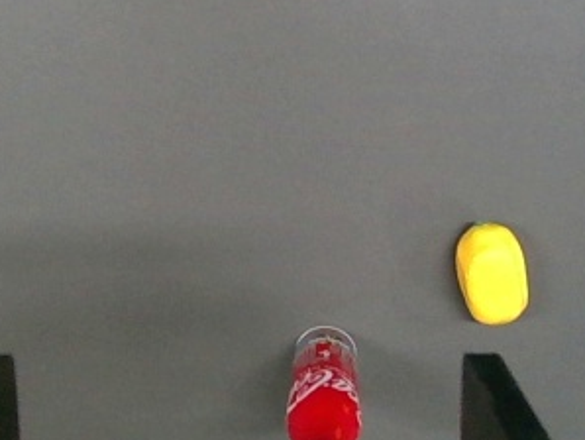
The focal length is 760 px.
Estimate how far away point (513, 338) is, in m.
0.623
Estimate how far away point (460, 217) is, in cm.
61.4
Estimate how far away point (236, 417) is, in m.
0.645
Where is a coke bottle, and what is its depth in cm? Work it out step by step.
Pixel: (322, 407)
Edges: (287, 417), (360, 417)
Span in pixels = 360 − 287 = 73 px
Real span ≈ 4.9 cm
Depth = focal length × real span ÷ span in pixels = 760 × 4.9 ÷ 73 = 51.0 cm
